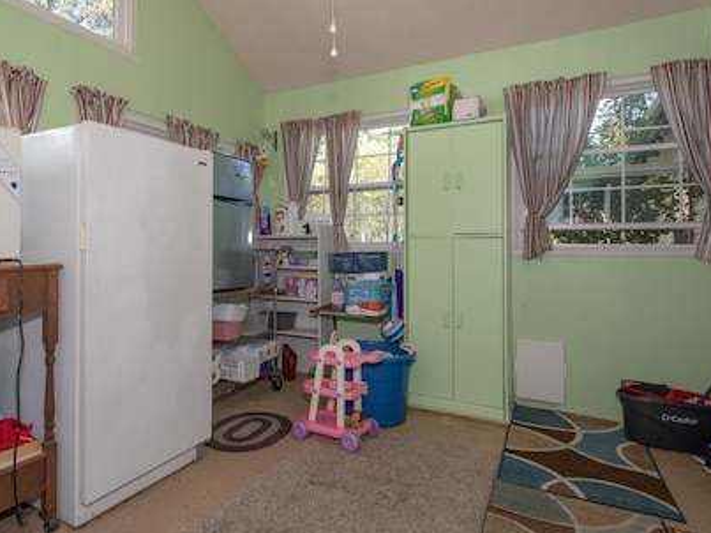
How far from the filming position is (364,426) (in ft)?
9.18

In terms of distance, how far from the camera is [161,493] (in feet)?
6.69

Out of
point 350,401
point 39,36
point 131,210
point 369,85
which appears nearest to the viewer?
point 131,210

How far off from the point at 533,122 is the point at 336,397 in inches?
91.7

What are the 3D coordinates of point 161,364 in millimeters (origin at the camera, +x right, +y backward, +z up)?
(-922, -2028, -457)

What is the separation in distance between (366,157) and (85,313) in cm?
290

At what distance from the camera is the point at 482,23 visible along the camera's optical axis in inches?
131

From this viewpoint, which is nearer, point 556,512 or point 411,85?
point 556,512

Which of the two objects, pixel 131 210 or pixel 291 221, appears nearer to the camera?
pixel 131 210

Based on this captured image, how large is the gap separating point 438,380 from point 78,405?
2.38 meters

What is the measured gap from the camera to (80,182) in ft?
5.27

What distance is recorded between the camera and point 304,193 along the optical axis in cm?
404

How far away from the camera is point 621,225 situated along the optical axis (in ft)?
11.1

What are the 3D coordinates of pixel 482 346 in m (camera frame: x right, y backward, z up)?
(0.80, -3.27, -0.52)

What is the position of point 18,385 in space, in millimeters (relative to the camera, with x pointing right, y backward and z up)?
(-1467, -1775, -520)

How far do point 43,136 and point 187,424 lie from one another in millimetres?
1527

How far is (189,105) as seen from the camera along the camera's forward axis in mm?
3283

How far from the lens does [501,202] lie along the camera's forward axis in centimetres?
318

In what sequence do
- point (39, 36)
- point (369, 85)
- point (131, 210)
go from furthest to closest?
point (369, 85) > point (39, 36) > point (131, 210)

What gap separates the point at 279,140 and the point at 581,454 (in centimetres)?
325

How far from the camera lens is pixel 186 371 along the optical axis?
7.17 feet

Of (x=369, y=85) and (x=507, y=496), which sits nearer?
(x=507, y=496)

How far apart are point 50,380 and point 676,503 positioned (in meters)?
2.75
